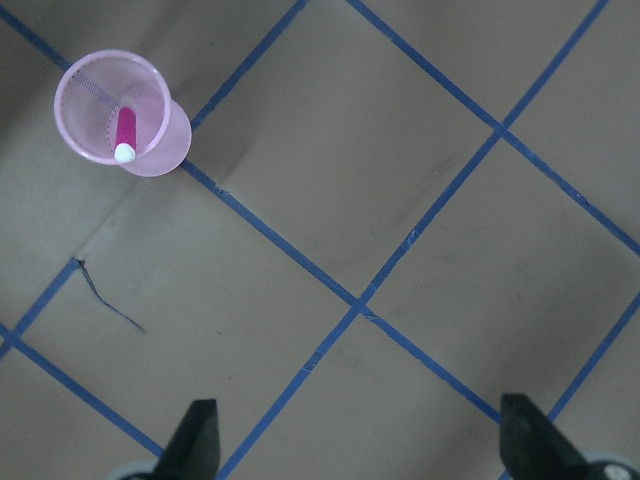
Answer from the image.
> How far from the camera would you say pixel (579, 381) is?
Pixel (579, 381) has a depth from the camera of 0.500 m.
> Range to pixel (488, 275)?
The z-distance from the camera to pixel (488, 275) is 0.493 m.
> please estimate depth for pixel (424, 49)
The camera is separated from pixel (424, 49) by 0.487 m.
